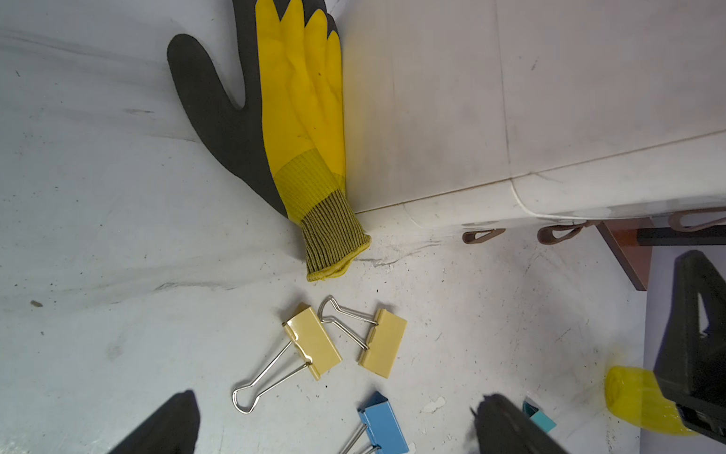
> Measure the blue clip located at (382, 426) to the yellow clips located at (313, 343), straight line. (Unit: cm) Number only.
10
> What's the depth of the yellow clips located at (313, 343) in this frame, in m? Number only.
0.24
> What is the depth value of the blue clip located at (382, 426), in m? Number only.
0.28
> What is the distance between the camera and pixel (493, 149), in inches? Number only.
7
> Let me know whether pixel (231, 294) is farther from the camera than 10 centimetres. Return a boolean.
True
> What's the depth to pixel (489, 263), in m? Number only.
0.41
